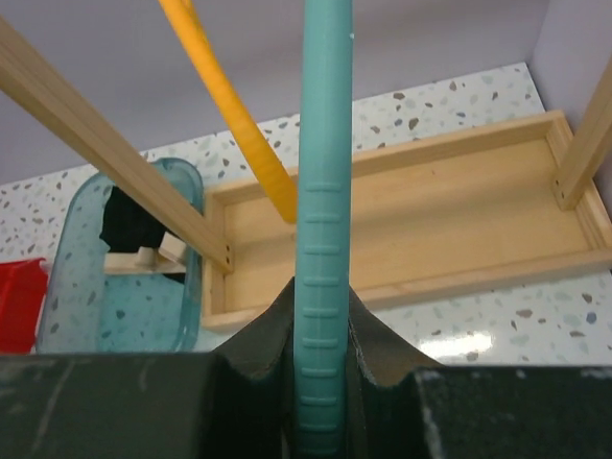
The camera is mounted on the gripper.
- The surface at 145,225: less than 200 centimetres from camera?
- yep
- Tell me the distance from the viewpoint to the surface at 114,123. Roughly is fine. Write numbers in words.
- seventy-seven centimetres
- The surface at 310,295 to the surface at 114,123, how far? Roughly is fine. Write numbers in words.
- eighty-one centimetres
- With the surface at 310,295 as zero, what's the depth of the surface at 607,232? Roughly is fine. Write numbers in words.
- forty-two centimetres
- Is the surface at 298,334 in front of the surface at 380,82, as seen from the camera?
- yep
- What's the camera's distance to the surface at 239,310? Roughly is fine. Write numbers in words.
- sixty-four centimetres
- how far apart the surface at 380,82 and the surface at 607,232
Roughly is fine. Write numbers in words.
- forty-three centimetres
